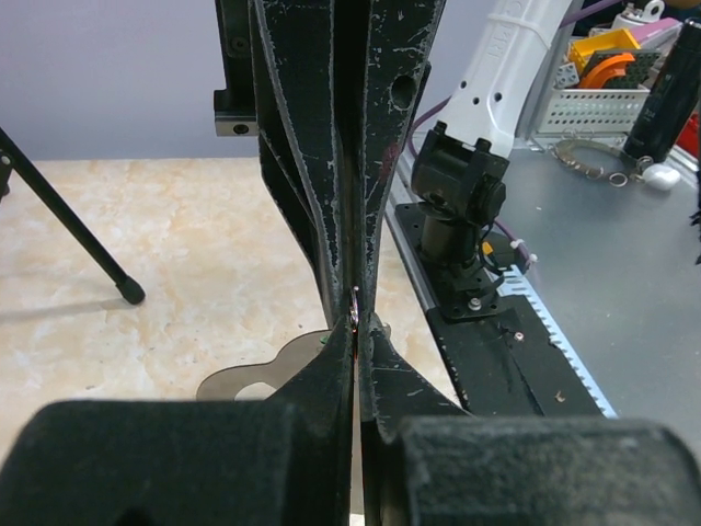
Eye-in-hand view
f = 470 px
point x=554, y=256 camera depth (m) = 0.569
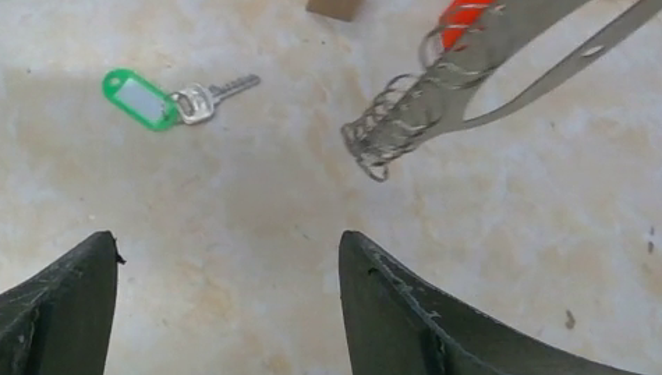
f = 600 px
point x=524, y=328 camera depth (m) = 0.363
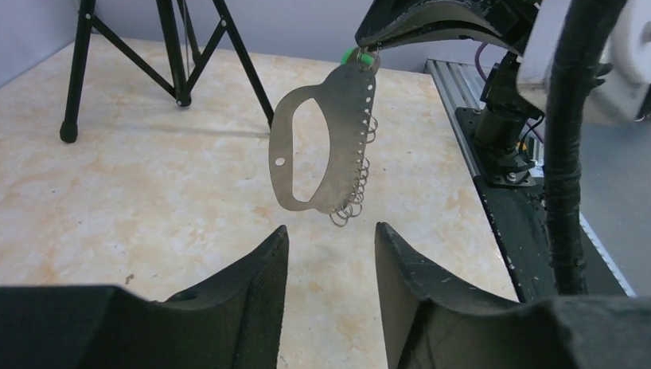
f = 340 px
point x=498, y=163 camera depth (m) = 0.488
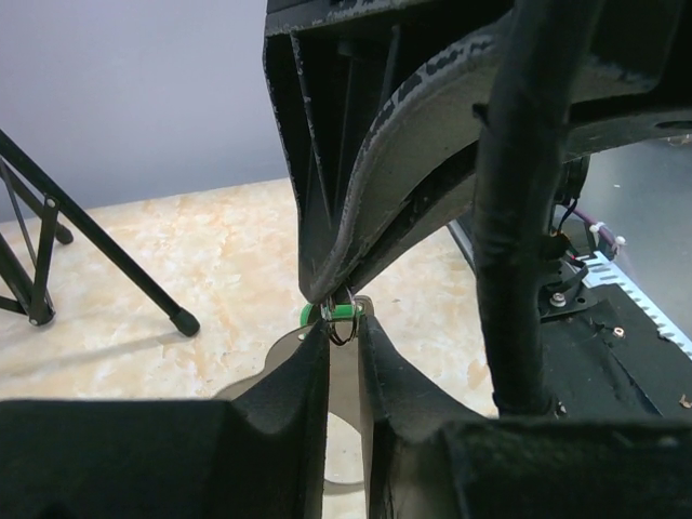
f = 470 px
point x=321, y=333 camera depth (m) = 0.122
